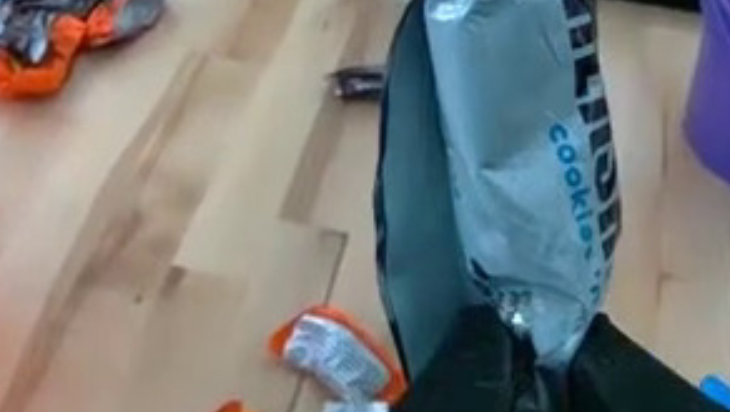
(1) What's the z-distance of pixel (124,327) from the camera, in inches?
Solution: Roughly 16.6 in from the viewpoint.
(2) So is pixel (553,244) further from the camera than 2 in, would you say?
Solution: yes
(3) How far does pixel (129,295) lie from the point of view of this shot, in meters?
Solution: About 0.435 m.
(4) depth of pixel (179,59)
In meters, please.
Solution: I'd estimate 0.561 m.
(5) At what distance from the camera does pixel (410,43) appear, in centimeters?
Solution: Around 10.2 cm.
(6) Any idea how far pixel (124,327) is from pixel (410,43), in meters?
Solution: ~0.353 m
